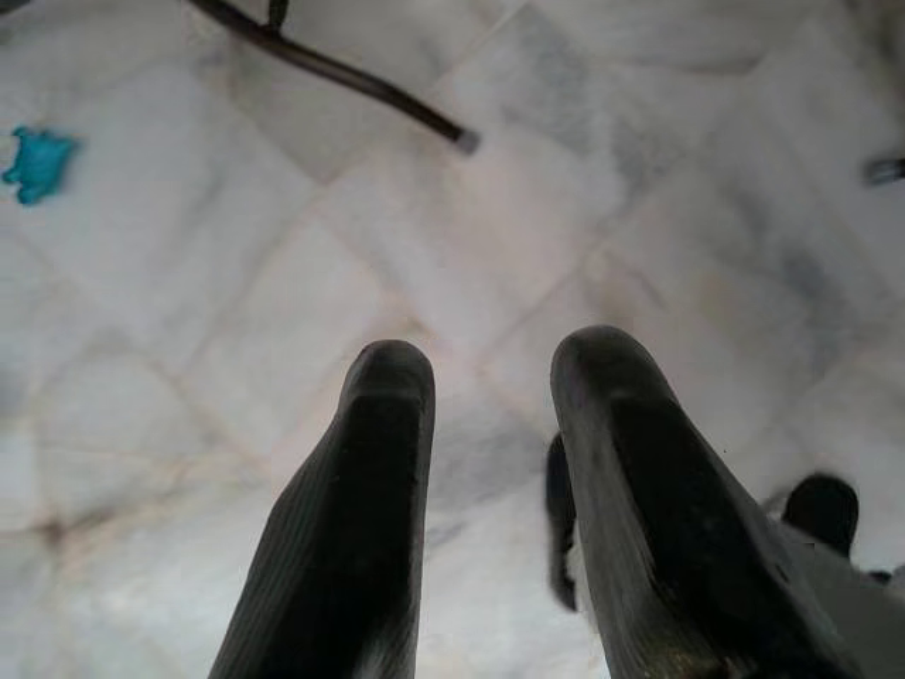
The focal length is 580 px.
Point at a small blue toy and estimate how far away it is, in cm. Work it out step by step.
Location: (43, 156)
Edges: (21, 203), (48, 130)
Apparent span = √((48 − 21)² + (203 − 130)²) = 78 px
True span ≈ 9.9 cm
Distance from the camera = focal length × true span ÷ apparent span = 580 × 9.9 ÷ 78 = 73.6 cm
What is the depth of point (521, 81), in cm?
68.9
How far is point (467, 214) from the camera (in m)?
0.678
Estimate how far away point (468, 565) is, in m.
0.654
